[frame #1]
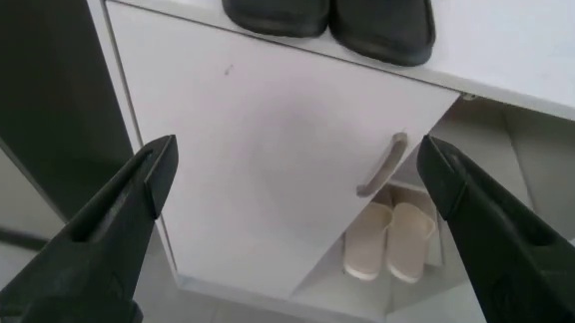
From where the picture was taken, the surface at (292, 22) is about 24.7 centimeters away.
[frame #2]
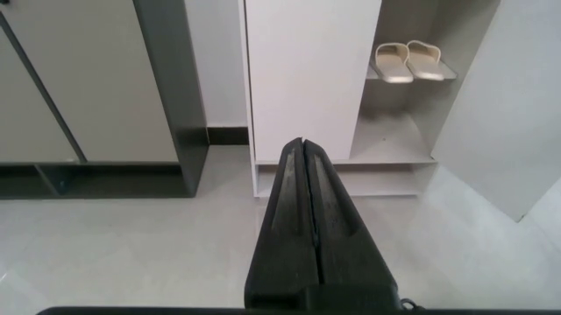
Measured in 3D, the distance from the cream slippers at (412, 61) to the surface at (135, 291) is 82.9 centimeters.
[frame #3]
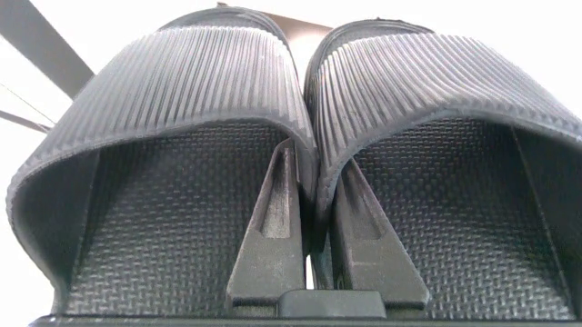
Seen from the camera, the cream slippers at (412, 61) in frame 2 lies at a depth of 67.4 centimeters.
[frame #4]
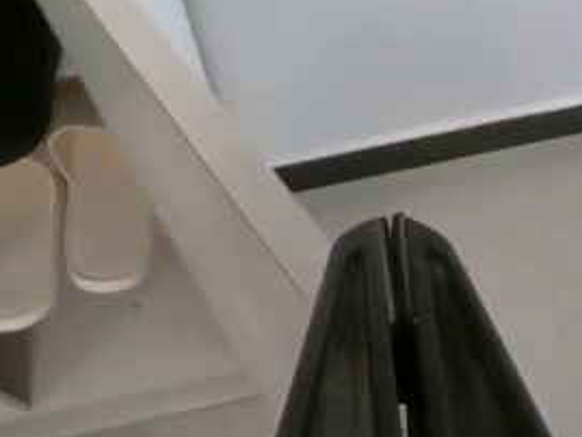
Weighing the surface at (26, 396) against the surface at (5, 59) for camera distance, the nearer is the surface at (5, 59).
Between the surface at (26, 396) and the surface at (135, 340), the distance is 14.0 centimeters.
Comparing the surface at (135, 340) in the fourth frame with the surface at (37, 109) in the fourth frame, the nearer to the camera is the surface at (37, 109) in the fourth frame.
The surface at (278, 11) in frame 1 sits 24.3 centimeters from the camera.
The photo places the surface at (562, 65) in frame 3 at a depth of 48.9 centimeters.
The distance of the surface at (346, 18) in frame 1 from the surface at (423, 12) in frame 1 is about 6.7 centimeters.
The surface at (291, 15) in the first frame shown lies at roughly 24.5 centimeters from the camera.
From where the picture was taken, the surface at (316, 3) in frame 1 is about 25.2 centimeters away.
